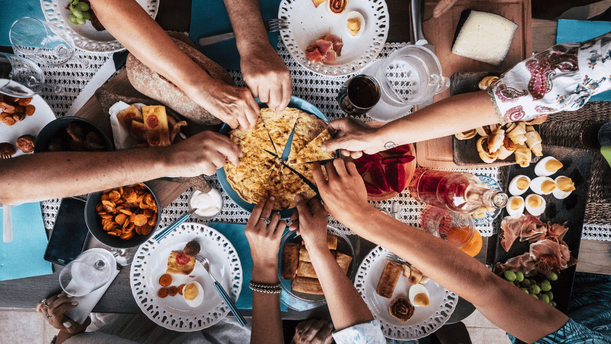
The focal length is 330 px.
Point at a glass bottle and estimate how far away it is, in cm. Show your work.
Location: (454, 191)
Edge pixels: (410, 183), (506, 200)
Span in the image = sqrt((506 - 410)**2 + (200 - 183)**2) = 97 px
True span ~ 22.7 cm
Distance from the camera = focal length * true span / span in the image = 330 * 22.7 / 97 = 77.2 cm
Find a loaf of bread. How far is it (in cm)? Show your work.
Location: (171, 89)
Edge pixels: (127, 72), (235, 84)
Span in the image = sqrt((235 - 127)**2 + (84 - 72)**2) = 109 px
True span ~ 23.3 cm
Distance from the camera = focal length * true span / span in the image = 330 * 23.3 / 109 = 70.5 cm
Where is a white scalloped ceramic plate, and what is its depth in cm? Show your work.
Location: (177, 304)
Edge pixels: (135, 300), (237, 255)
Span in the image = sqrt((237 - 135)**2 + (300 - 255)**2) = 111 px
True span ~ 26.9 cm
Distance from the camera = focal length * true span / span in the image = 330 * 26.9 / 111 = 80.0 cm
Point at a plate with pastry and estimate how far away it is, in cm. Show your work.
Location: (277, 156)
Edge pixels: (236, 203), (319, 110)
Span in the image = sqrt((319 - 236)**2 + (203 - 110)**2) = 125 px
True span ~ 29.2 cm
Distance from the camera = focal length * true span / span in the image = 330 * 29.2 / 125 = 77.1 cm
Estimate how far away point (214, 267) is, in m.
0.797
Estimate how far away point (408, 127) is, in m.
0.667
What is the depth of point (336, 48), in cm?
76.6
